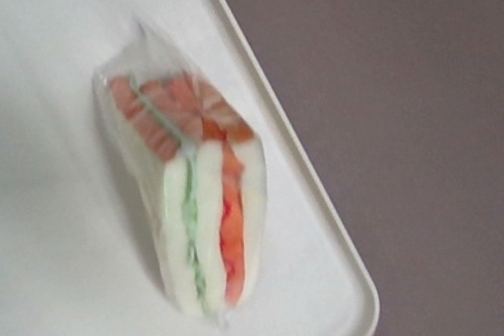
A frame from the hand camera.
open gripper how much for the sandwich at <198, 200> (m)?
0.064 m
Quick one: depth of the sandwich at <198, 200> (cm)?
24.1 cm
